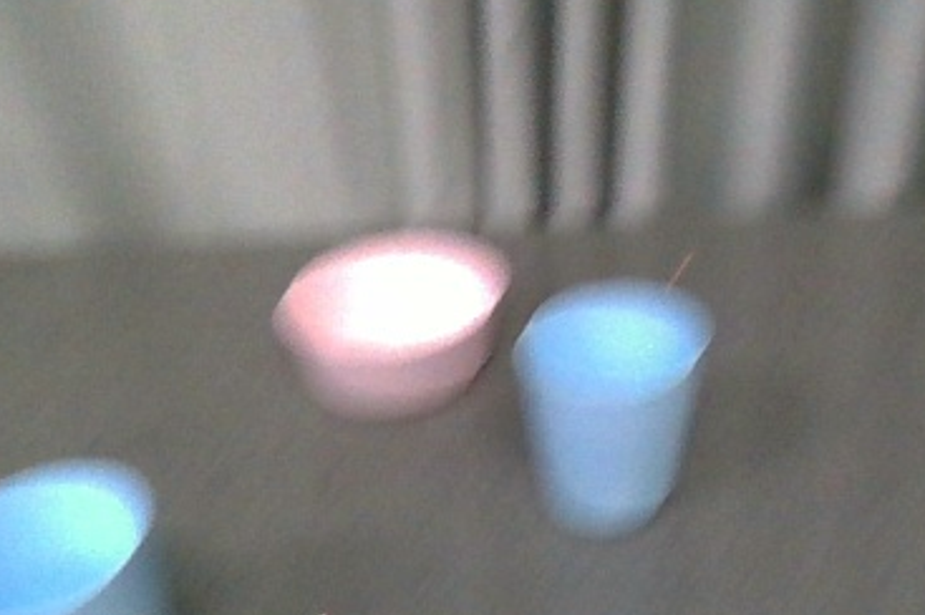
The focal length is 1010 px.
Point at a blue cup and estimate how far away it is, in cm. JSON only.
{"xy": [608, 356], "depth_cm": 46.2}
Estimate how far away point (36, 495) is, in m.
0.37
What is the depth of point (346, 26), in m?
0.64
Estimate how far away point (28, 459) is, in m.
0.50
